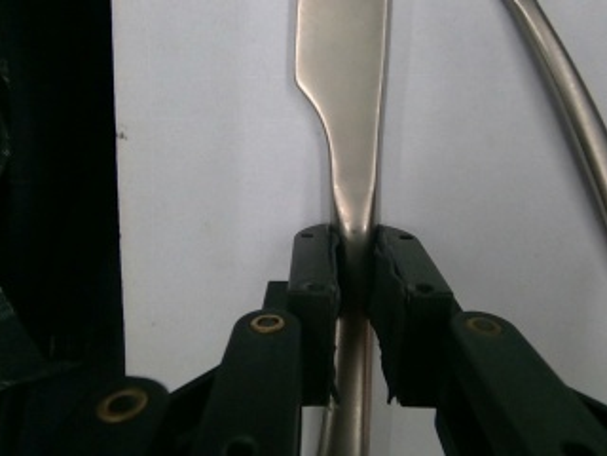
From the camera's point of view, is the spot at pixel 537,183 or the spot at pixel 29,88 farther away? -> the spot at pixel 29,88
Say whether the spot at pixel 74,437 sits closer to the lens than the knife at 346,143 does. -> yep
Does the spot at pixel 48,246 or the spot at pixel 406,192 sit farther from the camera? -> the spot at pixel 48,246
How far apart are the knife at 346,143 and the spot at pixel 537,183 in real space, point to point? -> 0.055 m
